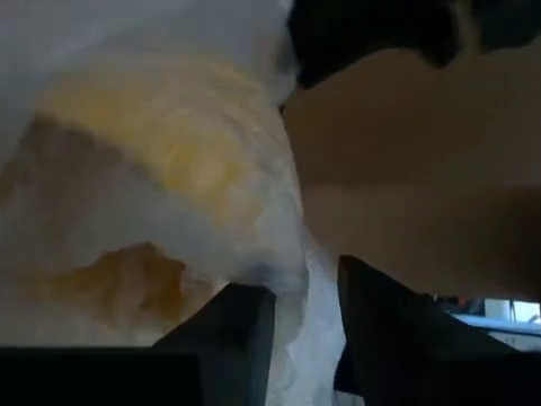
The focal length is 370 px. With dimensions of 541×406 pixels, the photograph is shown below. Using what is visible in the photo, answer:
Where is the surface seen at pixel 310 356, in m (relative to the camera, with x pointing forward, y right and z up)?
(0.418, 0.046, -0.177)

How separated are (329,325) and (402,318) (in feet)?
1.321

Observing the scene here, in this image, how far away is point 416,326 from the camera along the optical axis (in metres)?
0.063

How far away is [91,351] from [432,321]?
5.6cm

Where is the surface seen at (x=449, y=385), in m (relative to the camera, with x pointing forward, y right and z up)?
(0.052, 0.026, -0.026)

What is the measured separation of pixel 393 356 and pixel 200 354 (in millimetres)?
48

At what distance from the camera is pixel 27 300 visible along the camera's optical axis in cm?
14.4

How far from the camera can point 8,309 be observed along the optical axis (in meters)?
0.138

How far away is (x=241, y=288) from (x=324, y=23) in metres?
0.194

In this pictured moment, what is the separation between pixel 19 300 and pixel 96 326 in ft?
0.115

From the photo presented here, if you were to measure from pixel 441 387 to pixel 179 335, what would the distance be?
4.1cm

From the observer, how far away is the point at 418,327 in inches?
2.46

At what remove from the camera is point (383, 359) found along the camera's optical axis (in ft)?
0.240

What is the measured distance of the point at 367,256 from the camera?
1.238 ft

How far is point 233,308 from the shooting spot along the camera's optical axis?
6.8 centimetres

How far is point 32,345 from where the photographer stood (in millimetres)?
145

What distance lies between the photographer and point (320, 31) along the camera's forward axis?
0.727 ft

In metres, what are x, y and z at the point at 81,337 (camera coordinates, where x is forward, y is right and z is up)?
(0.161, -0.084, -0.060)
